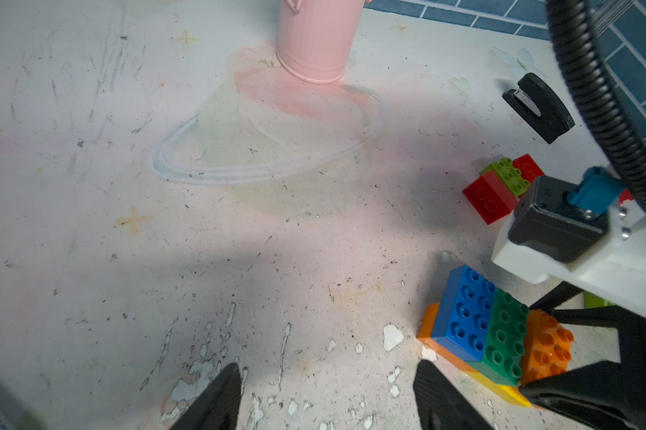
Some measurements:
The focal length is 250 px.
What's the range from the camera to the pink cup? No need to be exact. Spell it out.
Twenty-five centimetres.
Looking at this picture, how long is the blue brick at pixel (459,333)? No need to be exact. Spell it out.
Six centimetres.
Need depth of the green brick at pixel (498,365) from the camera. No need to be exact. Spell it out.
Nineteen centimetres.
